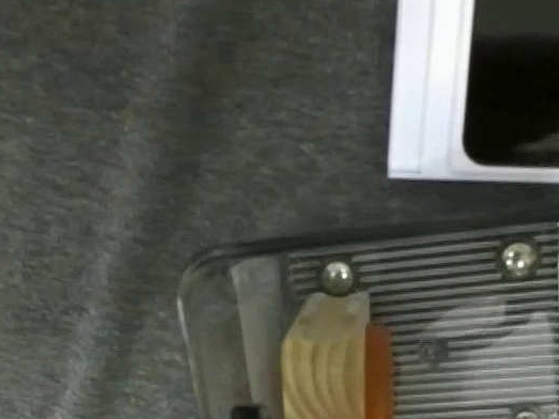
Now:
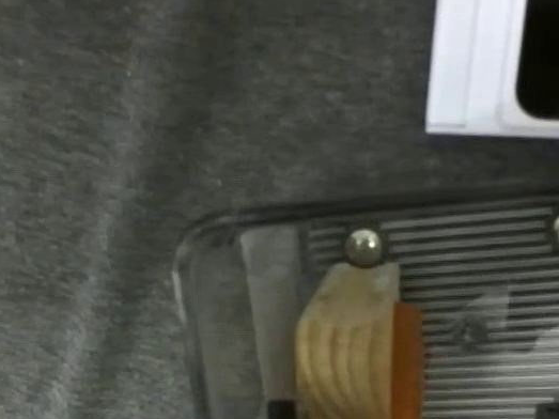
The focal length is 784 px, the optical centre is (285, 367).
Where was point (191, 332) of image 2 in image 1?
[191, 354]
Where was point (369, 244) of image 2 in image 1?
[342, 275]
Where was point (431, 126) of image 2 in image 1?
[392, 172]
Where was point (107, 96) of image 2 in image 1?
[106, 149]
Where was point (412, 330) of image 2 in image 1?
[380, 348]
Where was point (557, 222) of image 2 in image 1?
[505, 253]
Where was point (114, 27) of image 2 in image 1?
[113, 89]
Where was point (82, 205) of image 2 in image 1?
[84, 246]
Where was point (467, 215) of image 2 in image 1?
[426, 248]
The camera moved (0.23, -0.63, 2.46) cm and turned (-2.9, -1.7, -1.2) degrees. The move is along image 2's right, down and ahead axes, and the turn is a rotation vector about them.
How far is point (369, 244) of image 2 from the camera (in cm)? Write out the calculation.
In image 1: (342, 275)
Lens distortion: small
Corrected for the turn = (342, 275) rotated by (2.9, 1.7, 1.2) degrees = (368, 236)
Shift in y = 236 − 244 = -8 px, too small to triangulate
Depth ≈ 20.8 cm
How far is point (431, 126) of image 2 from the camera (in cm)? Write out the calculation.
In image 1: (392, 172)
Lens distortion: small
Corrected for the turn = (392, 172) rotated by (2.9, 1.7, 1.2) degrees = (422, 131)
Shift in x = 422 − 431 = -9 px, too small to triangulate
Depth ≈ 18.4 cm
